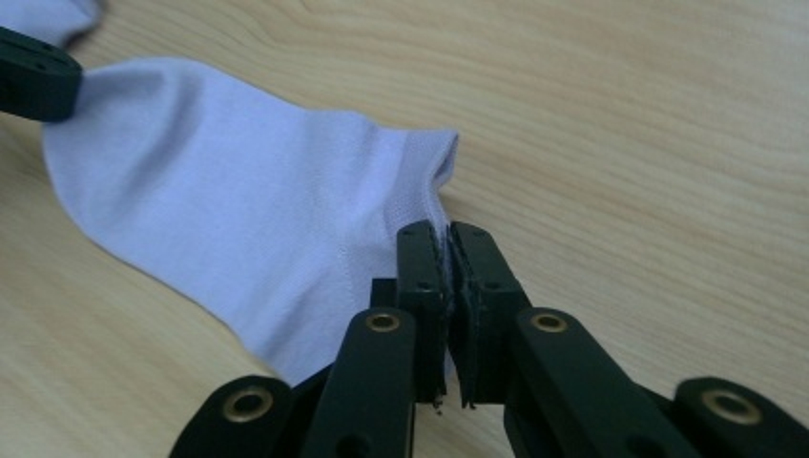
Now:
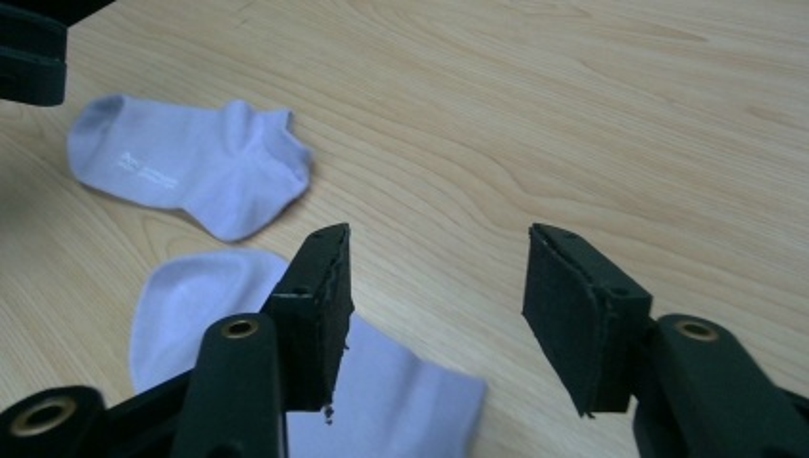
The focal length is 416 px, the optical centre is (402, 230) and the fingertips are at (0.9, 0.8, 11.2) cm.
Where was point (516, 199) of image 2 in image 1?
[298, 18]
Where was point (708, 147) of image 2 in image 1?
out of view
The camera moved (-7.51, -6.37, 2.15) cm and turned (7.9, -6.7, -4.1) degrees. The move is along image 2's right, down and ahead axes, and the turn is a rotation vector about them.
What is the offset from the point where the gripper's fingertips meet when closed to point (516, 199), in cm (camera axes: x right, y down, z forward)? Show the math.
In image 1: (298, 18)
Lens distortion: small
Corrected for the turn = (298, 18) rotated by (-7.9, 6.7, 4.1) degrees = (365, 85)
Parallax in x = 365 − 516 = -151 px
Pixels from centre = 365 − 402 = -37 px
Depth = (focal length × move right − pixels from centre × move ahead) / parallax = (416 × (-7.51) − (-37) × 2.15) / (-151) = (-3124.16 − (-79.55)) / (-151) = -3044.61 / (-151) = 20.2 cm
Right of the camera = (x − centre x) × depth / focal length = (516 − 402) × 20.2 / 416 = 5.5 cm
Down from the camera = (y − centre y) × depth / focal length = (199 − 230) × 20.2 / 416 = -1.5 cm
Offset = (right, down, depth) − fingertips = (5.5, -1.5, 20.2) − (0.9, 0.8, 11.2) = (4.6, -2.3, 9.0) cm
Would closing now pinch that exact spot? no
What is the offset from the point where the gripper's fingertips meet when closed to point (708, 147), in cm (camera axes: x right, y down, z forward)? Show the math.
In image 1: out of view, so can't triangulate
Estimated depth ≈ 20.1 cm
Right of the camera ≈ 15.0 cm
Down from the camera ≈ -4.0 cm
Offset = (right, down, depth) − fingertips = (15.0, -4.0, 20.1) − (0.9, 0.8, 11.2) = (14.1, -4.8, 8.9) cm
Would closing now pinch that exact spot? no
